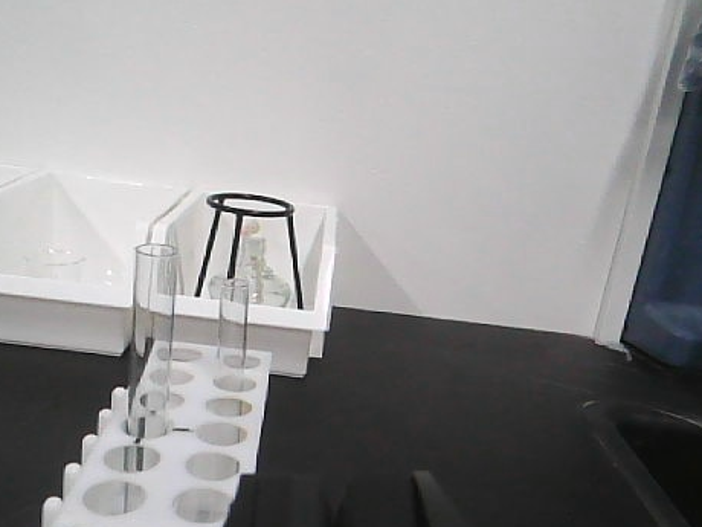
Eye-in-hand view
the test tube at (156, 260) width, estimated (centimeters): 1.7
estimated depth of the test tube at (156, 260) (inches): 12.2
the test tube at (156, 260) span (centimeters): 8.5
